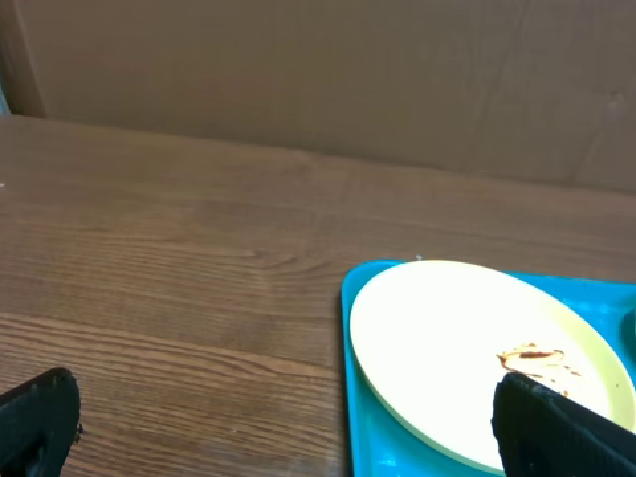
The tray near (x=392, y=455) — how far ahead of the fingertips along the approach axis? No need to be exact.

Roughly 10cm.

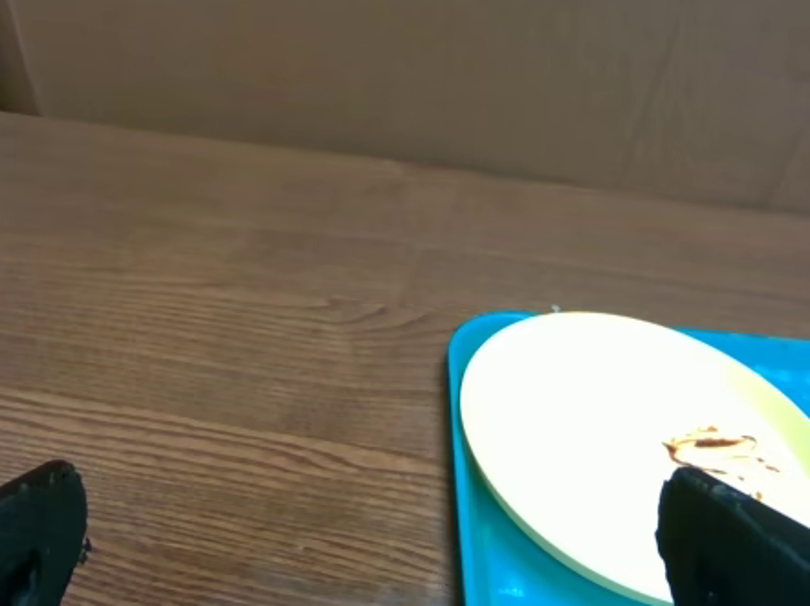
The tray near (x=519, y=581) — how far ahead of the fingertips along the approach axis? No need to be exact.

Roughly 10cm.

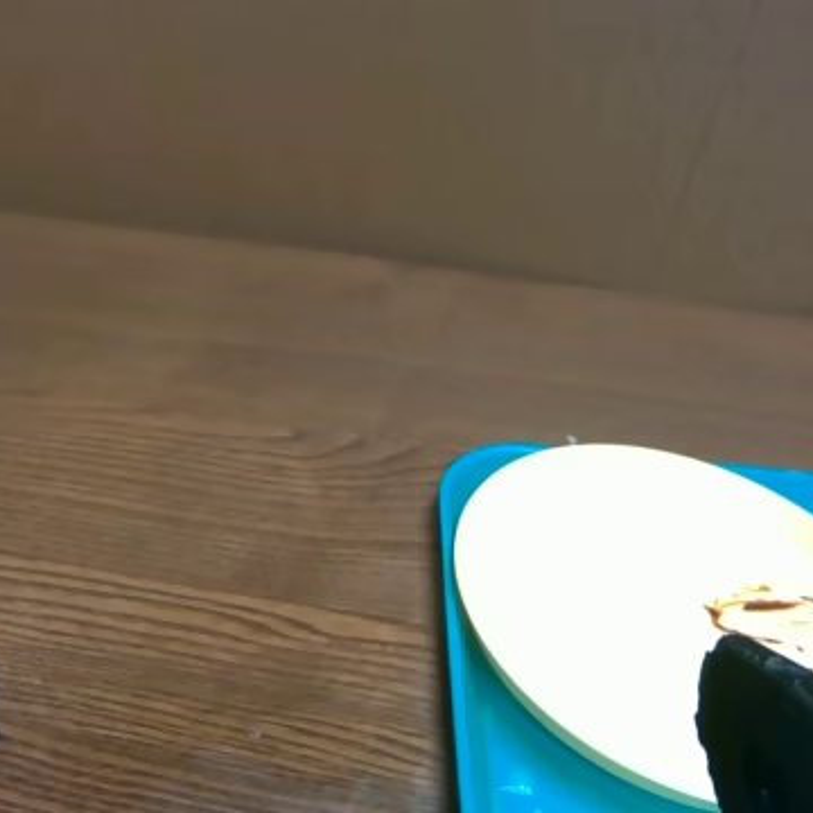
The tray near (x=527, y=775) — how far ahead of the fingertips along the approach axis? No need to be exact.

Roughly 10cm.

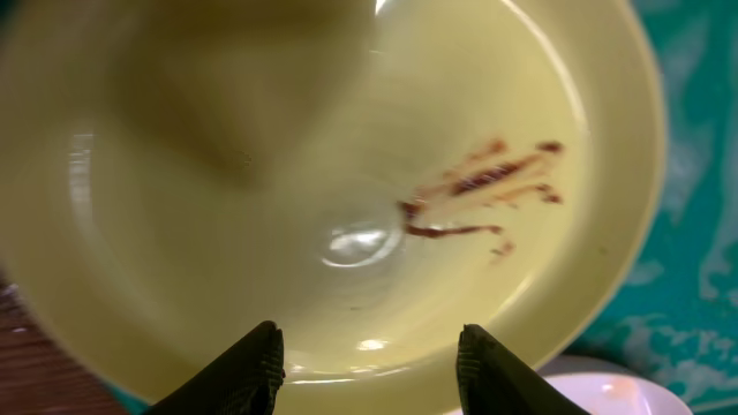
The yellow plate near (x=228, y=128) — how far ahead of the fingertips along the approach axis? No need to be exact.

Roughly 4cm.

